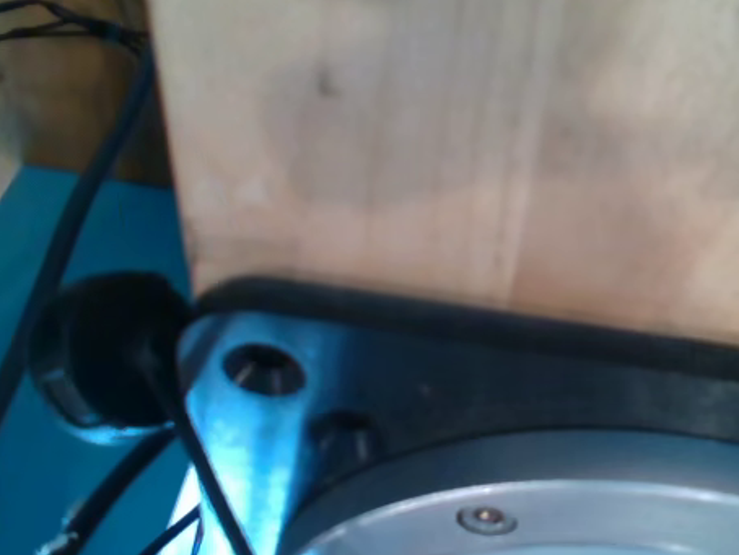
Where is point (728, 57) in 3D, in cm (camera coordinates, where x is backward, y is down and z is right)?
(-10.1, -2.2, 3.7)

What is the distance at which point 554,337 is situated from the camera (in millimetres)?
131

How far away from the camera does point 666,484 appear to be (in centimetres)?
12.7

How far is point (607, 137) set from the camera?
110mm

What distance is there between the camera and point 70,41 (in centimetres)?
110.6

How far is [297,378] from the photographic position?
14.1 centimetres

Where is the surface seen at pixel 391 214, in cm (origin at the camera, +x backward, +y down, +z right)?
(-12.3, -0.8, 0.3)

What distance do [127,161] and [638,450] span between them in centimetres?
117.3

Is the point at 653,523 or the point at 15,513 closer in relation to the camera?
the point at 653,523

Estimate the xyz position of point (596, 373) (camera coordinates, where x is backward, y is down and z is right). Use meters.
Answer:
(-0.130, 0.013, 0.030)

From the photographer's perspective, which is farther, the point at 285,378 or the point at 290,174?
the point at 285,378

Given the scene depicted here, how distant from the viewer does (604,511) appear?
13.4cm

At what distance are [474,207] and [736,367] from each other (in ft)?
0.14

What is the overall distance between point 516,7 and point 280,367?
2.49 inches

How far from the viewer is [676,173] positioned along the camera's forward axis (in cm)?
11.2

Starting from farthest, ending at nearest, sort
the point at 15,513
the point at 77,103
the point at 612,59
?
the point at 77,103
the point at 15,513
the point at 612,59

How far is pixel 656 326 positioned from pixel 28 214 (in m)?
1.23

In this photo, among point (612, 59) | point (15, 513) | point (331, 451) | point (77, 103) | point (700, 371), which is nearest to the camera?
point (612, 59)

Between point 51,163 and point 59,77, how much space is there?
0.14 metres

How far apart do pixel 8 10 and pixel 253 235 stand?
1059 millimetres

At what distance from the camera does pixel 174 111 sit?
0.12m

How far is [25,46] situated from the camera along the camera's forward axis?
1124mm

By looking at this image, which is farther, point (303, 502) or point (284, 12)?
point (303, 502)
